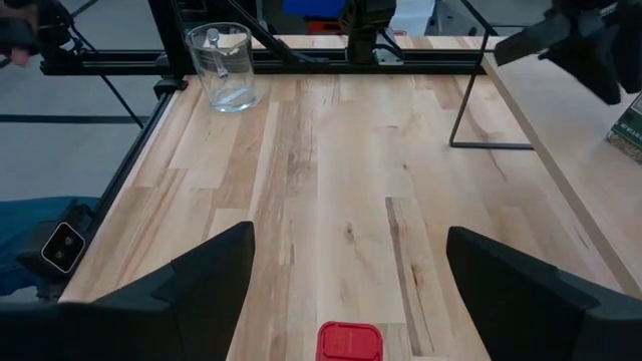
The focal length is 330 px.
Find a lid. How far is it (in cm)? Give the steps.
Location: (348, 341)
Opposite edges: (317, 341), (381, 341)
Apparent size = 381 - 317 = 64 px
Actual size ~ 4.7 cm
Distance = focal length * actual size / apparent size = 330 * 4.7 / 64 = 24.2 cm
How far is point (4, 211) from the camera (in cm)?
55.0
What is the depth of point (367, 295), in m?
0.347
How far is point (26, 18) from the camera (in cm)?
57.0
